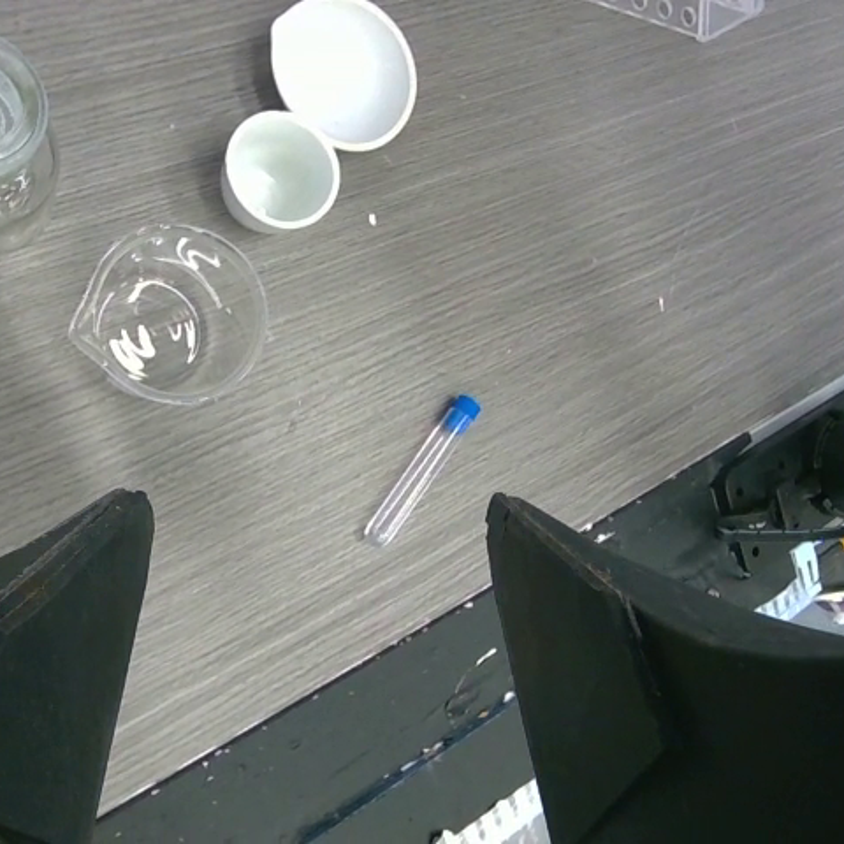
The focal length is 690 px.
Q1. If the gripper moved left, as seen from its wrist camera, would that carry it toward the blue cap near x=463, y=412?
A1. no

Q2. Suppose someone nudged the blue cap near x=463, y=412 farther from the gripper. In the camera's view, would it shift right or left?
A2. right

